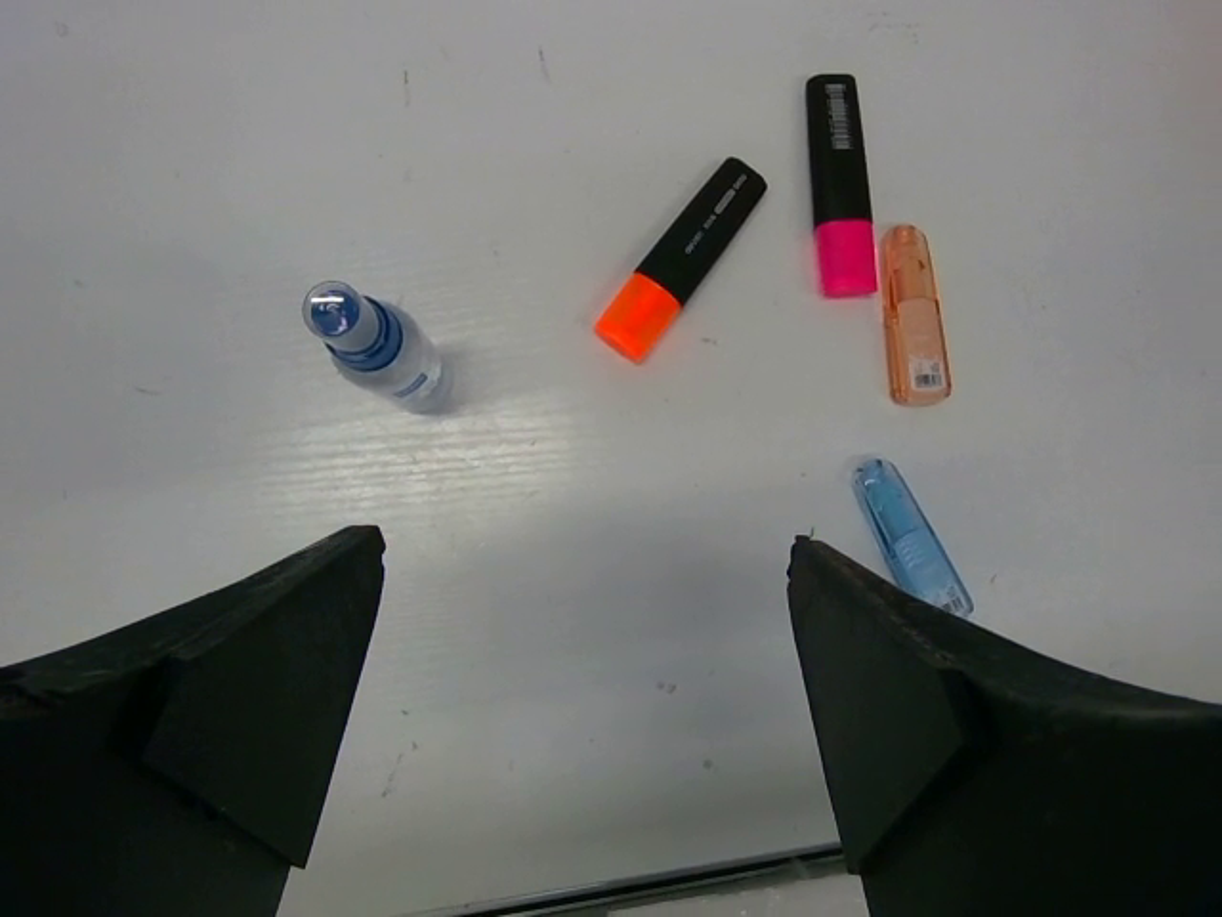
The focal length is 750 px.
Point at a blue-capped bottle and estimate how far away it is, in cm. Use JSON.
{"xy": [379, 348], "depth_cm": 23.5}
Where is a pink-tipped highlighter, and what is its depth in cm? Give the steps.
Pixel: (833, 113)
Opposite edges: (831, 74), (849, 297)
Apparent size = √((849 − 831)² + (297 − 74)²) = 224 px
True size ≈ 10.5 cm
Depth = focal length × true size ÷ apparent size = 750 × 10.5 ÷ 224 = 35.2 cm
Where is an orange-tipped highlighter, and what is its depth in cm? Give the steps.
Pixel: (638, 316)
Opposite edges: (614, 349), (750, 166)
Apparent size = √((750 − 614)² + (349 − 166)²) = 228 px
True size ≈ 10.6 cm
Depth = focal length × true size ÷ apparent size = 750 × 10.6 ÷ 228 = 34.9 cm
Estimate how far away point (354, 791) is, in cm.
32.8
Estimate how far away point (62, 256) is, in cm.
32.8
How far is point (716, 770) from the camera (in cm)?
34.1
